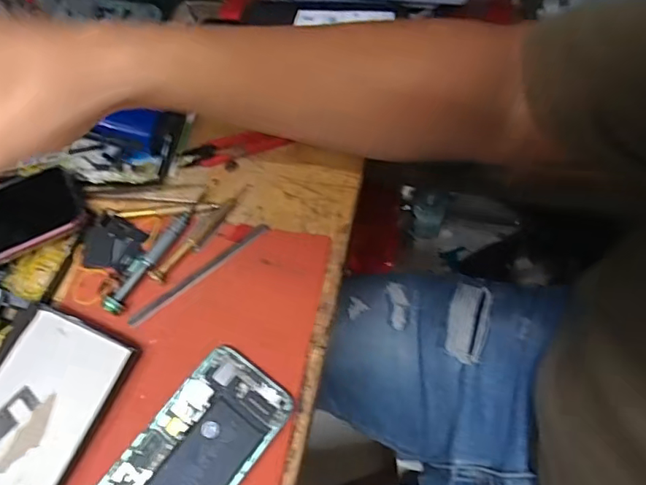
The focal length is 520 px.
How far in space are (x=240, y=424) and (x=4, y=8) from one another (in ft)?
1.240

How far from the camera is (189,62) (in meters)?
0.263

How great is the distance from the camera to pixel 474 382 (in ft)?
1.629

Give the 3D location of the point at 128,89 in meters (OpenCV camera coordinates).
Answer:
(-0.097, -0.076, 0.258)

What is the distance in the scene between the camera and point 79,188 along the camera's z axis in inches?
17.89

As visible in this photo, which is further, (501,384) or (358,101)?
(501,384)

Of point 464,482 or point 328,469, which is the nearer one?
point 464,482

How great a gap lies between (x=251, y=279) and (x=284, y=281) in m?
0.026

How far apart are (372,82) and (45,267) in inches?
12.17

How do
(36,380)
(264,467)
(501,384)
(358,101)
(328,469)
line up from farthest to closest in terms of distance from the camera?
(328,469)
(501,384)
(36,380)
(264,467)
(358,101)

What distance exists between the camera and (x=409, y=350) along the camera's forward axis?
0.544m

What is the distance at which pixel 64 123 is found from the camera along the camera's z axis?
25.1cm

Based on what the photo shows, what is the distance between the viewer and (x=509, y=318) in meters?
0.528

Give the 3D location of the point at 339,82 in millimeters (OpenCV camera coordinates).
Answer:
(9, -93, 304)

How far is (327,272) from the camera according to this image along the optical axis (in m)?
0.411

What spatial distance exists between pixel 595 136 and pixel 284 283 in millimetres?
238

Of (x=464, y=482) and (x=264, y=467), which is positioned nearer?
(x=264, y=467)

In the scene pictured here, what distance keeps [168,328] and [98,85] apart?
202 mm

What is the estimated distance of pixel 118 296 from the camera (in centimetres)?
40.6

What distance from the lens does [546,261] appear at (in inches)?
33.57

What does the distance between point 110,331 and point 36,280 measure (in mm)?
87

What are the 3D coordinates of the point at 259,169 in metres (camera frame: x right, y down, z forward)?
(-0.056, -0.065, 0.459)

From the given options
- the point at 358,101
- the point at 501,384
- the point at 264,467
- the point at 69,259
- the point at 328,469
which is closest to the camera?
the point at 358,101
